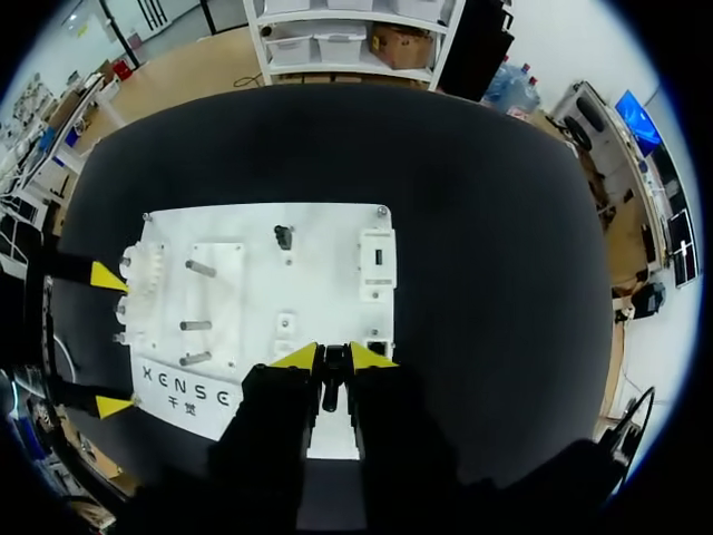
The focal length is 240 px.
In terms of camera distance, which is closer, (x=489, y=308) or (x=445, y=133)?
(x=489, y=308)

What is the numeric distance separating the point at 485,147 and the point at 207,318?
1.263ft

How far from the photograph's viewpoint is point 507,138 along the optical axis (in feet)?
0.853

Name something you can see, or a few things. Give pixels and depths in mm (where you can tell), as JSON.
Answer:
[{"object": "small dark Ethernet plug", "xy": [331, 385]}, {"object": "white socket block", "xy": [378, 260], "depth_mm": 185}]

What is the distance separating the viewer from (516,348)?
190 mm

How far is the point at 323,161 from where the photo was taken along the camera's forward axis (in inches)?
9.37

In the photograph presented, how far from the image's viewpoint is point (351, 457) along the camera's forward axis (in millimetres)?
163

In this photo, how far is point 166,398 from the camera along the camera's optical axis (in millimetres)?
168

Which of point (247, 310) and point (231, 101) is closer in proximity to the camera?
point (247, 310)

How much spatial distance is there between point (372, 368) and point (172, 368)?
0.223 m

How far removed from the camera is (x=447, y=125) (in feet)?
0.846

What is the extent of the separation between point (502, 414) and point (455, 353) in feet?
0.358

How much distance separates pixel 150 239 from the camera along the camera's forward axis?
210 mm

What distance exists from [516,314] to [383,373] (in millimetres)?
207

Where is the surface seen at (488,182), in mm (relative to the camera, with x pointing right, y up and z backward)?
(176, 96, -237)

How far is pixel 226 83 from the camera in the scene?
3.949 ft

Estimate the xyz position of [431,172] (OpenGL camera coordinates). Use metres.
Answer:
(0.097, 0.099, -0.237)

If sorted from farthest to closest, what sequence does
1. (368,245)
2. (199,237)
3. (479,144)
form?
1. (479,144)
2. (199,237)
3. (368,245)
